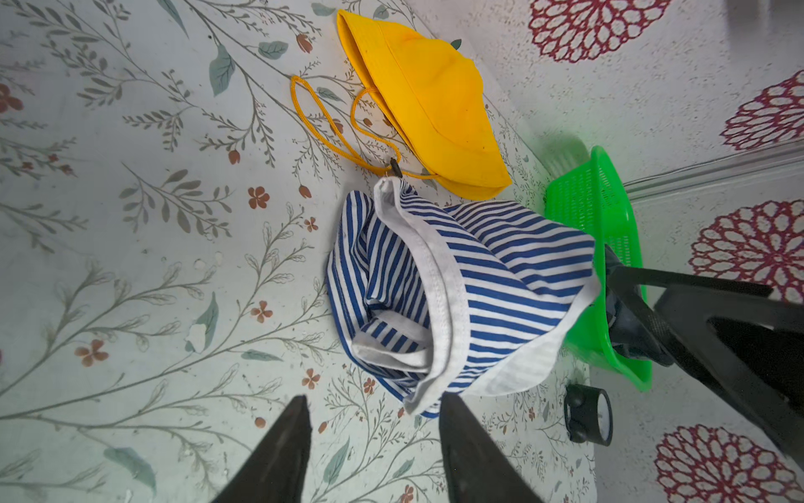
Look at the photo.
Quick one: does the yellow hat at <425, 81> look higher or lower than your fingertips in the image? Higher.
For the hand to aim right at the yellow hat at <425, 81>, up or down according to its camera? Up.
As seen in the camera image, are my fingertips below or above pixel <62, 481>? Above.
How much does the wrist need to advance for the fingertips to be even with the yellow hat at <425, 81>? About 12.3 inches.
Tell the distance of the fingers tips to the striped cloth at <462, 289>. About 4.1 inches.
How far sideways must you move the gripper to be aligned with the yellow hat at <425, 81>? Right 2.3 inches.
